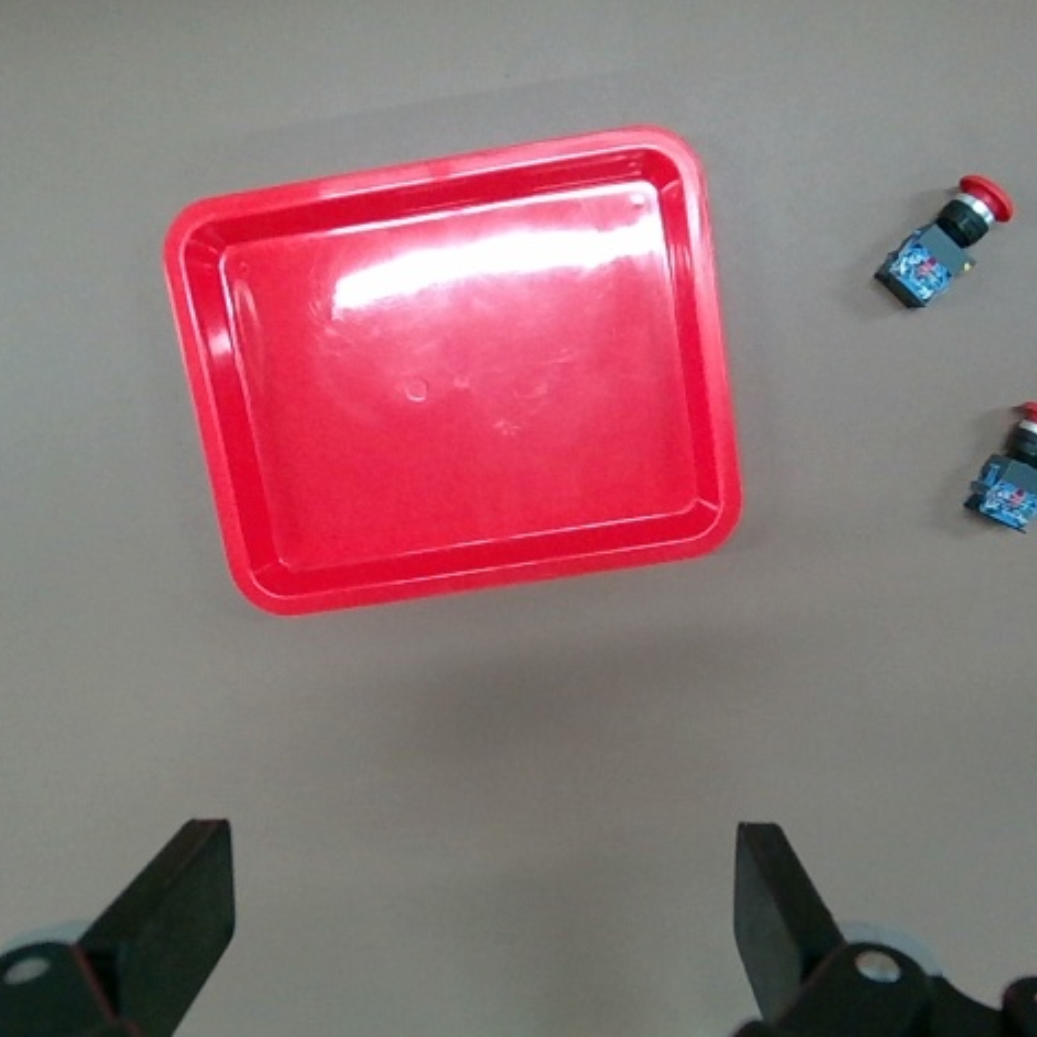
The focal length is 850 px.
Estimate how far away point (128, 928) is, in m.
0.115
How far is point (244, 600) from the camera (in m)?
0.584
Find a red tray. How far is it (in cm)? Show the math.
Position in the image: (458, 365)
Edge pixels: (195, 417), (720, 333)
Span in pixels = √((720 − 195)² + (417 − 333)²) = 532 px
Physical span ≈ 33.2 cm
Depth = focal length × physical span / span in pixels = 850 × 33.2 / 532 = 53.0 cm
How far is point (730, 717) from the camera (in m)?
0.592
